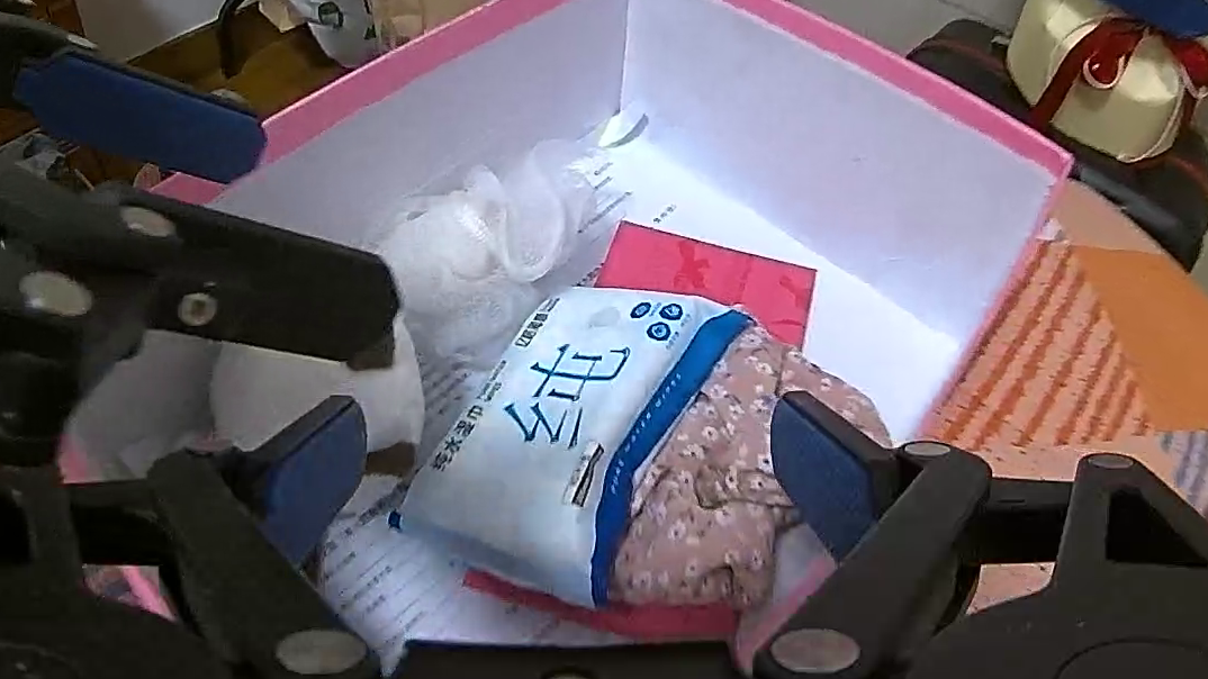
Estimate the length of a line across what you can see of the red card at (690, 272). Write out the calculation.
Actual size ≈ 9.0 cm
Opposite edges: (610, 248), (809, 309)
Apparent size = √((809 − 610)² + (309 − 248)²) = 208 px
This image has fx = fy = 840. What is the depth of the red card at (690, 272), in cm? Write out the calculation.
Distance from the camera = focal length × actual size ÷ apparent size = 840 × 9.0 ÷ 208 = 36.3 cm
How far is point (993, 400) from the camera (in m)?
0.320
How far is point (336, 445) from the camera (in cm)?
12.4
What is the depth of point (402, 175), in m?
0.314
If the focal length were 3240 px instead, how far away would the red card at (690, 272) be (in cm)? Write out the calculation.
Distance from the camera = focal length × actual size ÷ apparent size = 3240 × 9.0 ÷ 208 = 140.2 cm
